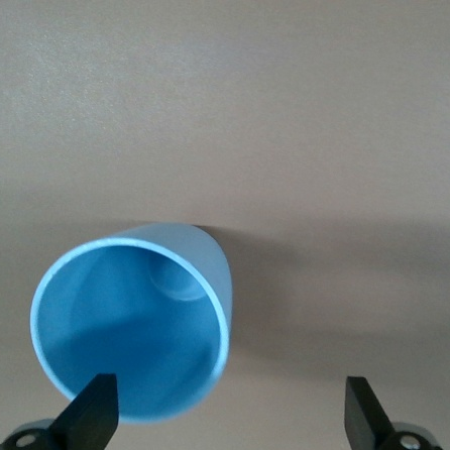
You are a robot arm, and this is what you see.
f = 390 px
Aligning the TCP with the cup @ (132, 320) requires a shift to the left.
In the wrist view, the vertical jog that puts the tool tip in line with the cup @ (132, 320) is 0.4 inches up.
Moving straight along its axis, the tool tip reaches the level of the cup @ (132, 320) after 2.4 inches.
